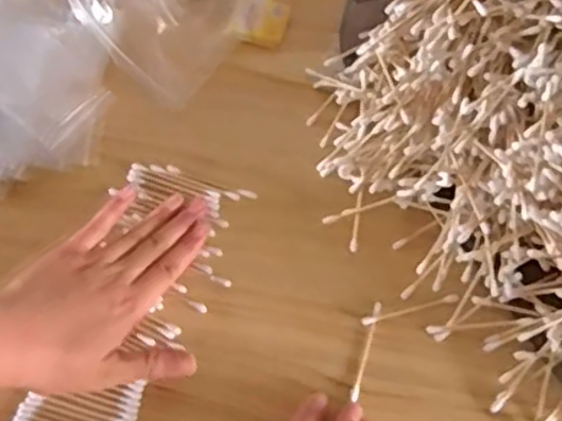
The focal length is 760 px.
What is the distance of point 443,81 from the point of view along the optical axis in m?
0.54

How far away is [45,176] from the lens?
57.1cm

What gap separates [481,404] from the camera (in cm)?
52.6

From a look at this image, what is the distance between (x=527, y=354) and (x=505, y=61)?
0.20 m

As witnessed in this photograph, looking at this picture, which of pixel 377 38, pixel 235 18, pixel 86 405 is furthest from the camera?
pixel 235 18

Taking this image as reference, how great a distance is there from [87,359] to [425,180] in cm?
25.9

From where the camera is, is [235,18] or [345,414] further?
[235,18]

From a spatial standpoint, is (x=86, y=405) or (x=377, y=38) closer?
(x=86, y=405)

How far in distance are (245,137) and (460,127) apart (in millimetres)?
167

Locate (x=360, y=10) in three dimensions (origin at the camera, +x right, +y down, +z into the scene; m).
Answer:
(0.061, -0.155, 0.579)

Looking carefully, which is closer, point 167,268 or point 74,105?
point 167,268

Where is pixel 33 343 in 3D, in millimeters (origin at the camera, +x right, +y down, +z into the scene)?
(-147, 79, 449)

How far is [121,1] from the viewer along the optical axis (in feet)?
1.95

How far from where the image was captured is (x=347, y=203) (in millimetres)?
575

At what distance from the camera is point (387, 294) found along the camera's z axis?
1.809 ft

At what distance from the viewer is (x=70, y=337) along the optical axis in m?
0.46

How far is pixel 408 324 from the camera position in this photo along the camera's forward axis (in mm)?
544

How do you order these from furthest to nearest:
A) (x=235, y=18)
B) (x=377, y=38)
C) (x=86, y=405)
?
(x=235, y=18), (x=377, y=38), (x=86, y=405)

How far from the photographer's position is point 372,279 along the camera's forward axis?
555mm

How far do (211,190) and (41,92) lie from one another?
0.532 ft

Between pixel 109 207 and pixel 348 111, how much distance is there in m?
0.20

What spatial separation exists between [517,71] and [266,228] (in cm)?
20.8

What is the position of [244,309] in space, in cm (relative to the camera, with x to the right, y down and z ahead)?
(-2.6, 6.9, 54.1)
